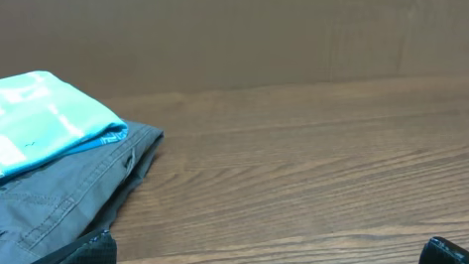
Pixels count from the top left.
Operator: lateral delta fingertips to the T-shirt near column 12, row 134
Robot: Left by 24.9 centimeters
Operator: Is the grey garment near column 53, row 204 to the gripper's left or to its right?
Robot: Left
Operator: How far away along the pointing direction is the T-shirt near column 12, row 134 from the gripper fingertips?
Robot: 20.5 centimeters
Operator: How far forward, along the gripper's axis, is the grey garment near column 53, row 204 from the tips of the jaws?
Robot: 14.0 centimeters
